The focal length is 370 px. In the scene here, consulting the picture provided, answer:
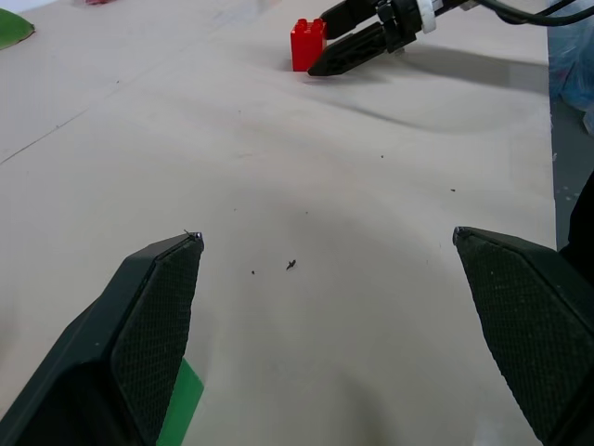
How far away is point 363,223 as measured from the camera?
0.215 metres

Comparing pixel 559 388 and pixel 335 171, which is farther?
pixel 335 171

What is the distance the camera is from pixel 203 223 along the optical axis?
0.224m

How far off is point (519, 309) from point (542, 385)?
0.014m

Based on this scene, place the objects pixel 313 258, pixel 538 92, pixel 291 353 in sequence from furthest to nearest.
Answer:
pixel 538 92 > pixel 313 258 > pixel 291 353

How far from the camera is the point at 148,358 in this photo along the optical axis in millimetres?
66

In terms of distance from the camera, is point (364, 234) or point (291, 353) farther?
point (364, 234)

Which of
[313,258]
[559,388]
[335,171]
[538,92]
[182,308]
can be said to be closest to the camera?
[559,388]

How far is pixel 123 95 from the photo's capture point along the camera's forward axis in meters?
0.358

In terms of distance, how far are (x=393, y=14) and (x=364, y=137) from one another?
0.108 m

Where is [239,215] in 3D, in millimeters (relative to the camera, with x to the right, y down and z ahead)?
(-36, -6, 227)

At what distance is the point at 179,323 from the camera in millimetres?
82

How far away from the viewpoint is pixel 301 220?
22.0 centimetres

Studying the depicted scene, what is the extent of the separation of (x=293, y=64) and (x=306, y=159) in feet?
0.468

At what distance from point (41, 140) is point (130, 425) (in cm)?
33.1

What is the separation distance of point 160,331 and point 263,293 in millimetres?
115

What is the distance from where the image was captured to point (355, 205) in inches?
8.91

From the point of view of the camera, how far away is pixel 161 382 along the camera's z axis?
71 millimetres

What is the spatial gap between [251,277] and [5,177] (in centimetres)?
22.6

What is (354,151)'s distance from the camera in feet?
0.871

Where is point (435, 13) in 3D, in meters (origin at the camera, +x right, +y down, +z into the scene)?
(0.113, -0.173, 0.296)

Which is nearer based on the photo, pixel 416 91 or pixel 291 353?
pixel 291 353

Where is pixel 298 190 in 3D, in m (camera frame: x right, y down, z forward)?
(0.001, -0.022, 0.239)
